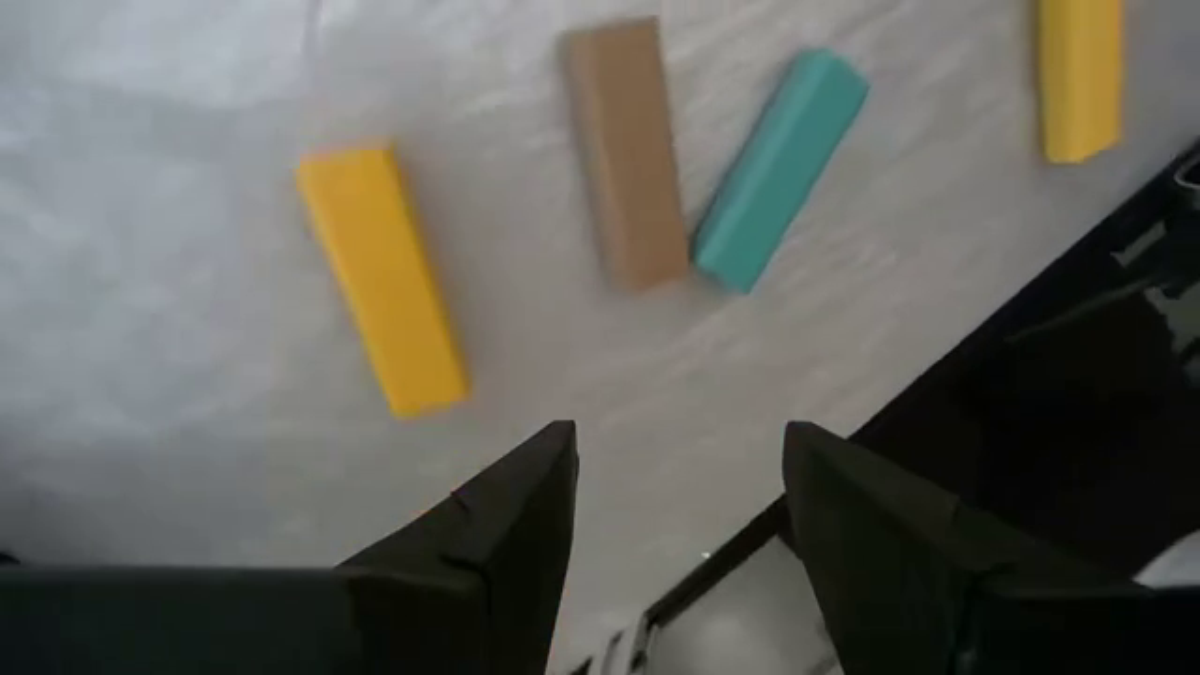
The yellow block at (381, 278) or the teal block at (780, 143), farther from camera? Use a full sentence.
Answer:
In this photo, of the yellow block at (381, 278) and the teal block at (780, 143), the more distant one is the teal block.
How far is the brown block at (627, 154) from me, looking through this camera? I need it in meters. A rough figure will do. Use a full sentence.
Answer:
Looking through the camera, the brown block at (627, 154) is about 0.17 m away.
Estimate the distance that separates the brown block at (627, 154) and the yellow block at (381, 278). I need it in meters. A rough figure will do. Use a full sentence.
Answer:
From the brown block at (627, 154) to the yellow block at (381, 278) it is 0.08 m.
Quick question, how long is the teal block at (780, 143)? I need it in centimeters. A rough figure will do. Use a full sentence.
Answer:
Measured along its longest side, the teal block at (780, 143) is about 8 cm.
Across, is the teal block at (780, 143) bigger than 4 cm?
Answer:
no
